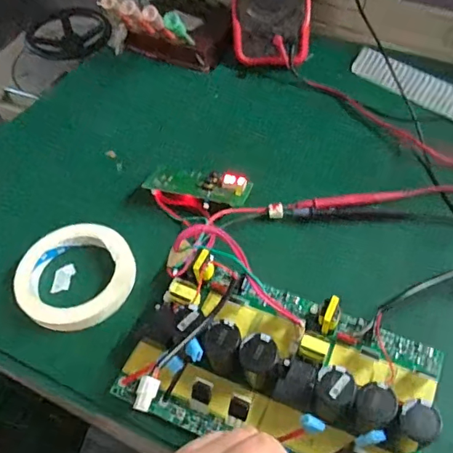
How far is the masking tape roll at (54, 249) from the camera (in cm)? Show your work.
Endpoints: (13, 276), (136, 276)
Real size: about 11.4 cm
Size in pixels = 136 - 13 = 123 px
Focal length: about 470 px
Distance = focal length * real size / size in pixels = 470 * 11.4 / 123 = 43.6 cm
